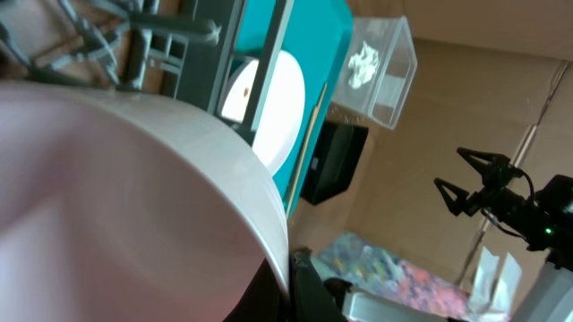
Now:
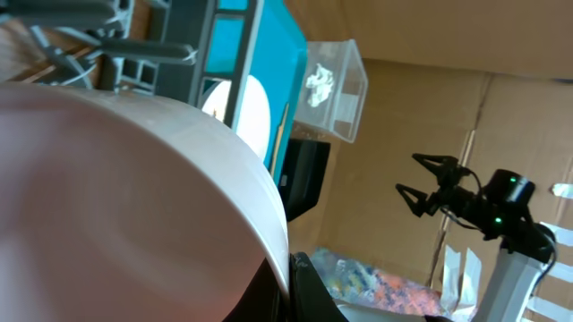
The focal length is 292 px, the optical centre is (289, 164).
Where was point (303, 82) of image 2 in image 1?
[345, 61]
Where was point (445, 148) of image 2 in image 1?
[498, 143]
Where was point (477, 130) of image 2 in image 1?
[540, 126]
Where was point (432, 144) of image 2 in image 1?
[483, 137]
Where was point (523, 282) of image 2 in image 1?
[567, 301]
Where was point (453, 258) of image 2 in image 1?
[489, 261]
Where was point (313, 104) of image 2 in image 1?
[354, 85]
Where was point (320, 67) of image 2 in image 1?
[365, 46]
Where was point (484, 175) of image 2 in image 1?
[539, 179]
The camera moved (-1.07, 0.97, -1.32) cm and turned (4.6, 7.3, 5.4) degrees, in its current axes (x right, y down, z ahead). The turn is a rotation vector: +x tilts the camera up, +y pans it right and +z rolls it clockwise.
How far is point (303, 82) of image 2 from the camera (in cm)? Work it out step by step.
Match in image 1: (345, 61)
Lens distortion: small
Without the rotation = (345, 61) rotated by (-4.6, -7.3, -5.4) degrees = (298, 85)
Parallax in x = 298 − 303 = -5 px, too small to triangulate
Depth ≈ 58.9 cm
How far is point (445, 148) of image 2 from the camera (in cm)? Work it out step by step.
Match in image 1: (498, 143)
Lens distortion: small
Without the rotation = (498, 143) rotated by (-4.6, -7.3, -5.4) degrees = (444, 151)
Parallax in y = 151 − 148 = 3 px, too small to triangulate
Depth ≈ 106.5 cm
